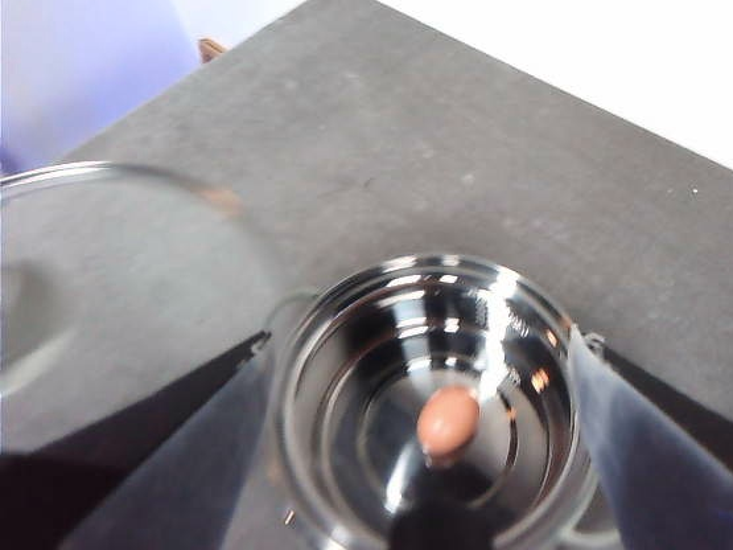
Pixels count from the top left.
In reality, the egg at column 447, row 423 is 45 mm wide.
